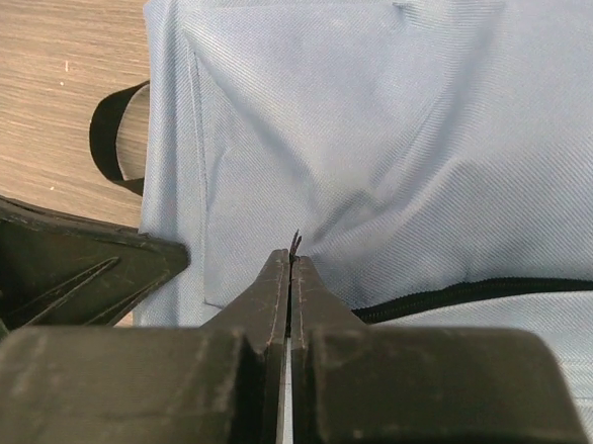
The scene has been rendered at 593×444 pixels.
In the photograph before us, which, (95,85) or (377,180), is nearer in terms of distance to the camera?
(377,180)

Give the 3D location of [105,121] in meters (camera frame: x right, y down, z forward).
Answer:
(-0.171, -0.090, 0.353)

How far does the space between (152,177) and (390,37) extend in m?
0.13

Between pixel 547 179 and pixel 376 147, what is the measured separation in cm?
6.5

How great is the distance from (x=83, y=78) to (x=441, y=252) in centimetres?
36.2

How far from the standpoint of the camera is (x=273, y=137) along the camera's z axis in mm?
180

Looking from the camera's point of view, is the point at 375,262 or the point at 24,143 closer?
the point at 375,262

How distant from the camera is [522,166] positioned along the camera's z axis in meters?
0.15

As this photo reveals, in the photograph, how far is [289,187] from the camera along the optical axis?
0.18 m

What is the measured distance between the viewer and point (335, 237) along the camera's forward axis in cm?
16.9

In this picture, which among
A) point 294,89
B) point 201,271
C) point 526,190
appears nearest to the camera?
point 526,190

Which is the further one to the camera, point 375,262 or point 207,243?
point 207,243

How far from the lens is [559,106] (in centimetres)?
14.7

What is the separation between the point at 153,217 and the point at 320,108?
100 millimetres

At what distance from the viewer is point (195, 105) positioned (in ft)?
0.66

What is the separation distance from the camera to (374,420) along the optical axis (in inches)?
1.20

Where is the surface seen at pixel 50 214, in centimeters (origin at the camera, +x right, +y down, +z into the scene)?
(-10.6, -0.3, 17.0)

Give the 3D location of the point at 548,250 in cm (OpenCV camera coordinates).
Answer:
(9.9, 1.1, 15.4)

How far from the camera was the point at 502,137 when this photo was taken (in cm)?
15.0

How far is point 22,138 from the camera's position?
38.2 cm

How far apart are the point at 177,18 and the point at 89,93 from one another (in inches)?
8.02

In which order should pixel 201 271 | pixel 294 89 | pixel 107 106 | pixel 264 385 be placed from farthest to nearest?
pixel 107 106 → pixel 201 271 → pixel 294 89 → pixel 264 385

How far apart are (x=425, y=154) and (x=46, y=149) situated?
0.36 meters
